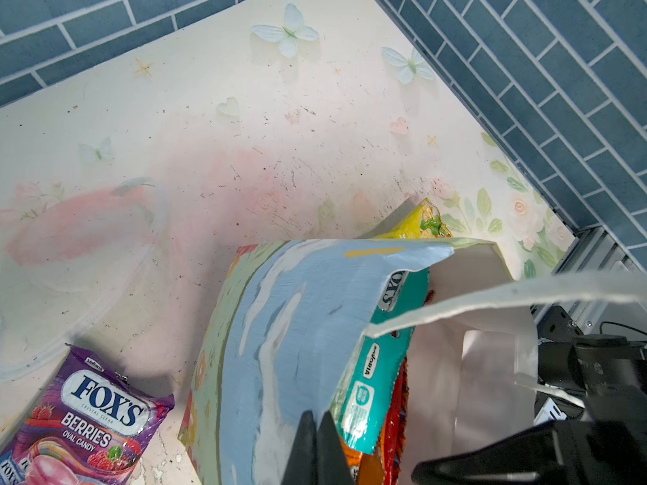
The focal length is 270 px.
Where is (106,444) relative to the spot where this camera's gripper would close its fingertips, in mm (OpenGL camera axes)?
(-224, -140, -171)

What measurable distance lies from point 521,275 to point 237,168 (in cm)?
51.3

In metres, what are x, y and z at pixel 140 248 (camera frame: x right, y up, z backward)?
(-0.240, -0.008, -0.349)

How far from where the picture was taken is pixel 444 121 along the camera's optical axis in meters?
0.534

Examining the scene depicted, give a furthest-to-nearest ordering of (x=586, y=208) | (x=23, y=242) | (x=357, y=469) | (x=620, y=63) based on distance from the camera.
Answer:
1. (x=586, y=208)
2. (x=620, y=63)
3. (x=23, y=242)
4. (x=357, y=469)

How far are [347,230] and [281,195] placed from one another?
113 millimetres

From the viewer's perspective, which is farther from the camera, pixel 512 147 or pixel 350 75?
pixel 512 147

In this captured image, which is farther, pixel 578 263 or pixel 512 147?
pixel 512 147

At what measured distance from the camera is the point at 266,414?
94mm

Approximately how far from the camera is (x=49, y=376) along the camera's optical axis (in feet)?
0.952

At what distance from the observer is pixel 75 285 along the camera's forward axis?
1.051 feet

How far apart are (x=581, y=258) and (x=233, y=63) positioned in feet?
2.334

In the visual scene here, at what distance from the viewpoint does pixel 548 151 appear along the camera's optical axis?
557mm

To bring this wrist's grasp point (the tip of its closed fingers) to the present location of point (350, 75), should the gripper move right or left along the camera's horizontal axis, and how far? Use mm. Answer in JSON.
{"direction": "right", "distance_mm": 50}

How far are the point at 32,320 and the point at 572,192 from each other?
35.19 inches

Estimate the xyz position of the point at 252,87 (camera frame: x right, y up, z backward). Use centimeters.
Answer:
(-11.6, 23.4, -45.2)

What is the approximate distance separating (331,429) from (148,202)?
1.277ft

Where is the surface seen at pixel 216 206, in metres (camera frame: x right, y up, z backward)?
(-0.154, 0.046, -0.386)

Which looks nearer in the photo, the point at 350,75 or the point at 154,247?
the point at 154,247

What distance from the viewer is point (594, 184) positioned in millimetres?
534

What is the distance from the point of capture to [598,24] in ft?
1.417

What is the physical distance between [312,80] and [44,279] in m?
0.468

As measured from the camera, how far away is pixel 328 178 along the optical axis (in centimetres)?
44.0

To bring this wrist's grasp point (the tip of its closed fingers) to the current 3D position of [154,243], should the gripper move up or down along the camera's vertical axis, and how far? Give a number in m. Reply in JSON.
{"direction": "up", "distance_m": 0.055}

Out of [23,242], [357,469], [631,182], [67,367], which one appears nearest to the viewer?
[357,469]

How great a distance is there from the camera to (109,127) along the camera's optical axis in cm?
38.1

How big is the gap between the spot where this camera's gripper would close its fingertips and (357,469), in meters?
0.151
